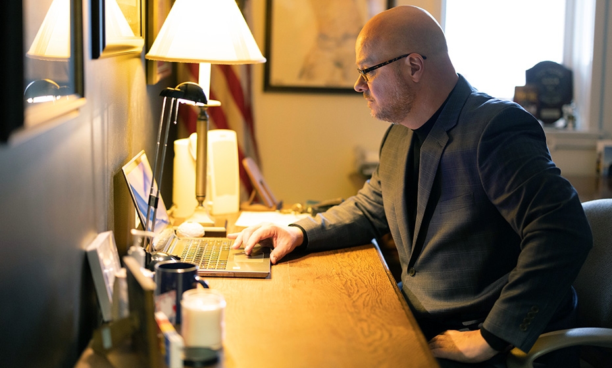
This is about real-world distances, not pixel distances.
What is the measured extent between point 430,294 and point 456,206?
0.24 metres

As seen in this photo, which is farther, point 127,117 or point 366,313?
point 127,117

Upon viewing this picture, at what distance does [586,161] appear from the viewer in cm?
319

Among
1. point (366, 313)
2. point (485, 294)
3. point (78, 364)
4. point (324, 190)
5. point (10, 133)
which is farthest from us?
point (324, 190)

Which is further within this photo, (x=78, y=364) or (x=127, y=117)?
(x=127, y=117)

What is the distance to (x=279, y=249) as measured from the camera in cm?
147

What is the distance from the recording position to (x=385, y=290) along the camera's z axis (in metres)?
1.27

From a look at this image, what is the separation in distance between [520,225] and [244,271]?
0.65 m

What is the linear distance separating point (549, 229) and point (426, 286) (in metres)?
0.38

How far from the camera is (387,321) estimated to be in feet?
3.54

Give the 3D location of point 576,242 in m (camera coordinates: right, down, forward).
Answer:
(0.58, 0.12, 1.18)

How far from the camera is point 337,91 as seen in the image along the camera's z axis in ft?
10.0

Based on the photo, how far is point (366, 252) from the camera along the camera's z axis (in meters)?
1.60

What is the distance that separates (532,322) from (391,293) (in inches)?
12.0

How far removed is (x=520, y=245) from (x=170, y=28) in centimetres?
113

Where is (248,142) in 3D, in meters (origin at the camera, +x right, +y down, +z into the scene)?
(-0.32, -0.23, 3.01)

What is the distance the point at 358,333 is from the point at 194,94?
0.76 metres

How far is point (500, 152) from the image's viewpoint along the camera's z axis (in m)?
1.31

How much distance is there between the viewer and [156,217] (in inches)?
62.3

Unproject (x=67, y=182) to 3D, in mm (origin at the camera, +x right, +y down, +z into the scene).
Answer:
(-414, -3, 954)

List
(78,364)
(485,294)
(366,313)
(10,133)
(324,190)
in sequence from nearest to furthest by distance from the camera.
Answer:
(10,133) < (78,364) < (366,313) < (485,294) < (324,190)

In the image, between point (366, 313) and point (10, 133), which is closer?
point (10, 133)

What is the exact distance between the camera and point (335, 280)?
132 centimetres
